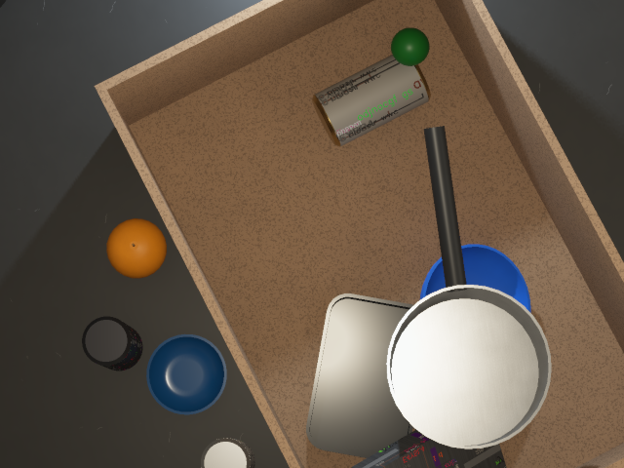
Question: So how far away from us is the ball at (409, 47) in this picture? Don't use digits.
Answer: two hundred twelve centimetres

Question: Estimate the true distance between the ball at (409, 47) and the tray at (356, 378). Don't use digits.
Answer: thirty-eight centimetres

Question: Quick one: depth of the tray at (356, 378)? Don't use digits.
Answer: two hundred eighteen centimetres

Question: Given 110 centimetres, is the pot at (465, 344) nearer the camera than that? Yes or no?
Answer: no

Question: What's the depth of the can at (112, 343) in this frame? Don't use digits.
Answer: two hundred six centimetres

Question: How far is the spot at pixel (535, 9) from me, looking through this camera? Don't use digits.
Answer: two hundred twenty-three centimetres

